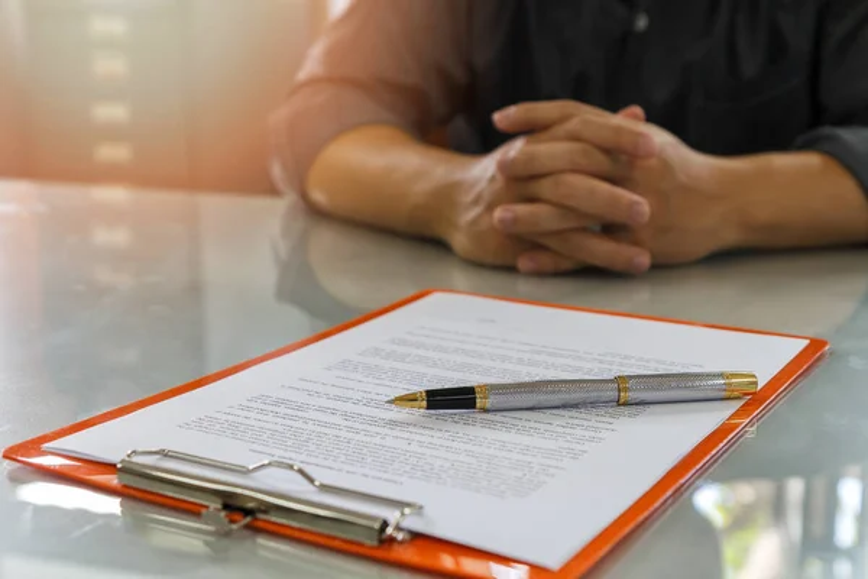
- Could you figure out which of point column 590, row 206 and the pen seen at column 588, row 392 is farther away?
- My answer is point column 590, row 206.
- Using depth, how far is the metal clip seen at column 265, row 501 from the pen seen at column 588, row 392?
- The distance is about 14.5 cm.
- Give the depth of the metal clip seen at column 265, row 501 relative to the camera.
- I'd estimate 53.2 cm.
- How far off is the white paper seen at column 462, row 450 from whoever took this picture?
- It's about 57.2 cm away.
